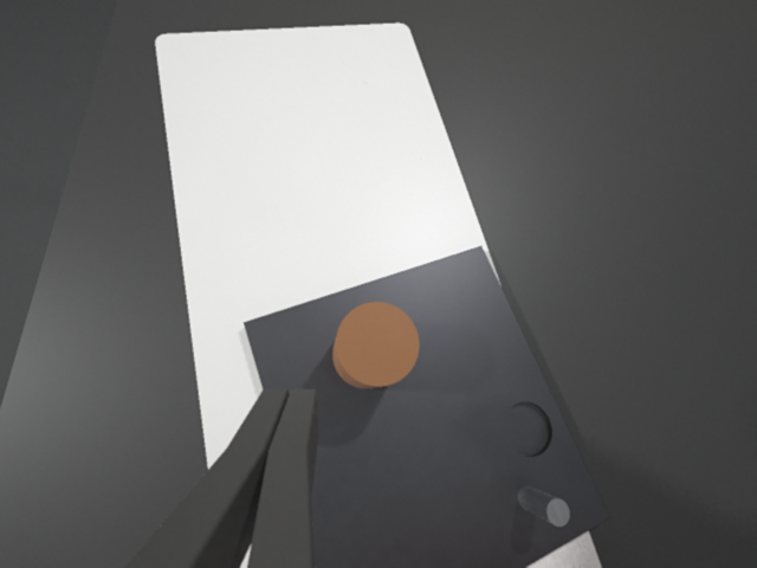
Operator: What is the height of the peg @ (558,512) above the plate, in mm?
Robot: around 28 millimeters
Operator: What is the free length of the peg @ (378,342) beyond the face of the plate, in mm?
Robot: around 47 millimeters
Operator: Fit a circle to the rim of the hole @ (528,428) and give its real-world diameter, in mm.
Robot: around 31 millimeters
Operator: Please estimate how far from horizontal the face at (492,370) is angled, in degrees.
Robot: around 0 deg
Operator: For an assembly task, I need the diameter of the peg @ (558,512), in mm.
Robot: around 12 millimeters
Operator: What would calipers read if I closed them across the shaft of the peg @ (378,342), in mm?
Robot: around 41 millimeters
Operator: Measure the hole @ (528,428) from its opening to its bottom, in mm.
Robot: around 4 millimeters
